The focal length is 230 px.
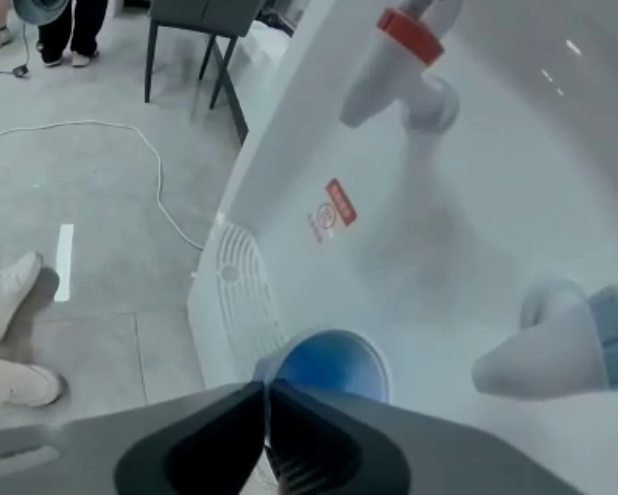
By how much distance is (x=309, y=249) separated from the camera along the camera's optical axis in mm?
177

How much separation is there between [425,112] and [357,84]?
0.158 ft

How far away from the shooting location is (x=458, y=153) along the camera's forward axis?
0.09 meters

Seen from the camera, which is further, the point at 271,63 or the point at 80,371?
the point at 271,63

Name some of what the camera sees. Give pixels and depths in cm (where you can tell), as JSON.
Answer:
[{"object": "red-handled tap", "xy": [405, 66], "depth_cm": 10.3}, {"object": "blue-ringed tap", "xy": [556, 341]}, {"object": "water dispenser", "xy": [517, 162]}]

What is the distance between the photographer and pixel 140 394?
39.9cm

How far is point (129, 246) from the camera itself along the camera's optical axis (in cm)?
54.4

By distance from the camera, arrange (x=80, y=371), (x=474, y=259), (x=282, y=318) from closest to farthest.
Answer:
(x=474, y=259)
(x=282, y=318)
(x=80, y=371)

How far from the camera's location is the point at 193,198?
0.73 m

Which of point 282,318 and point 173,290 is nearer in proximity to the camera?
point 282,318

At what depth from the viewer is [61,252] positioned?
42.3 cm

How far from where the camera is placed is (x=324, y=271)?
0.17 meters

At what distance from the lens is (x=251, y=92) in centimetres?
89.7

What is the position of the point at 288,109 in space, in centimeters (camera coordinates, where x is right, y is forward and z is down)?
(-1.1, 14.6, -9.2)

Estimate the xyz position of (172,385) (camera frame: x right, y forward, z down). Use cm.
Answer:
(-32.2, 44.8, 33.3)

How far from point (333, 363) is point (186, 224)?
2.261 ft

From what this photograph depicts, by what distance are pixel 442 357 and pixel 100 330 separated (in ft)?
2.16

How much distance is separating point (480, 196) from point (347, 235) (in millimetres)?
77
